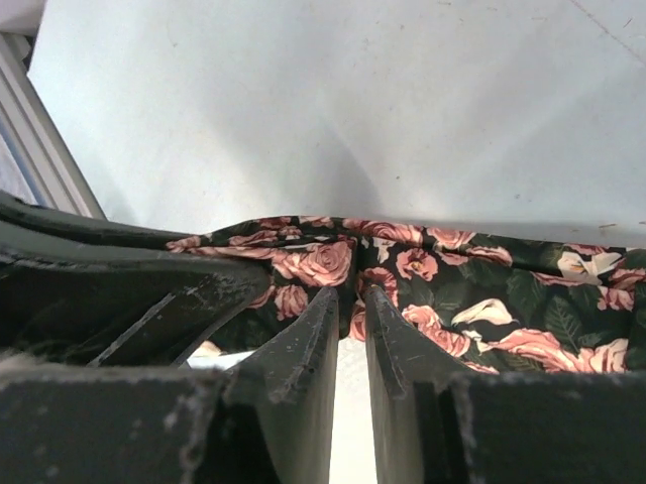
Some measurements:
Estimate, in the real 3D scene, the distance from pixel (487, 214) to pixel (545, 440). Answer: 5.6 inches
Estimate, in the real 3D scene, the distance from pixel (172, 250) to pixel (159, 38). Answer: 6.3 inches
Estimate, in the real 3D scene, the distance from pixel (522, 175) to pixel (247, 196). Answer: 5.6 inches
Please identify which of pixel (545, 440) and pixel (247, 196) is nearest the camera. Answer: Pixel (545, 440)
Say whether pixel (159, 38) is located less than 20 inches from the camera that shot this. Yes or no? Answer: Yes
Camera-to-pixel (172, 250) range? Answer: 6.5 inches
